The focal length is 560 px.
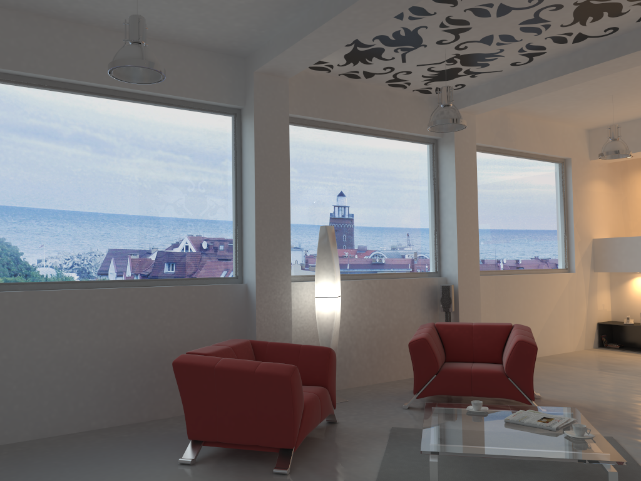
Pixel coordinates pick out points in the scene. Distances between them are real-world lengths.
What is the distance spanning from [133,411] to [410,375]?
3266 mm

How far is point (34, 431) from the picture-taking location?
449 cm

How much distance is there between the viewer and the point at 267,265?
549 centimetres

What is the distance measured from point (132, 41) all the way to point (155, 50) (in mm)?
1457

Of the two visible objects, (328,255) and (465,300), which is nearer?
(328,255)

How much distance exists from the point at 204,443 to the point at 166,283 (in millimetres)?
1760

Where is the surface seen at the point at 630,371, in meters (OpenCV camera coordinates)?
(3.84, 1.63, 6.89)

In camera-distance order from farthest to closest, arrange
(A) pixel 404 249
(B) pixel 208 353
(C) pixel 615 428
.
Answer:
(A) pixel 404 249, (C) pixel 615 428, (B) pixel 208 353

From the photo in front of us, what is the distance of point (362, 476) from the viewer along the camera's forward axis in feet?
11.8

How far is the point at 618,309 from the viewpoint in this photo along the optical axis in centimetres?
901

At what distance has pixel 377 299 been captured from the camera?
6.48 m

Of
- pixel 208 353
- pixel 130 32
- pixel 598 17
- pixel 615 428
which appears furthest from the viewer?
pixel 598 17

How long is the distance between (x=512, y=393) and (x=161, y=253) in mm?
3464

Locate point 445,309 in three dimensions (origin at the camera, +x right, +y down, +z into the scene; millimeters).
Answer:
(1523, 844, 6772)

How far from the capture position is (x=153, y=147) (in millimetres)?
5263

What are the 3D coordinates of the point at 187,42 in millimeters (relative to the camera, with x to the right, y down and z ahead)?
(-1258, -1874, 5250)

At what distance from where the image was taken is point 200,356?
4.07 m

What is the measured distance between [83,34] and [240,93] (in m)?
1.52

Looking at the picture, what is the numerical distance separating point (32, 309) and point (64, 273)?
0.41 meters

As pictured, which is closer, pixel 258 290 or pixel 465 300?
pixel 258 290

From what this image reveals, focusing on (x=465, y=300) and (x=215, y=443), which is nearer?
(x=215, y=443)

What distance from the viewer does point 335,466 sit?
3783mm

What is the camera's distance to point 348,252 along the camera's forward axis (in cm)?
644
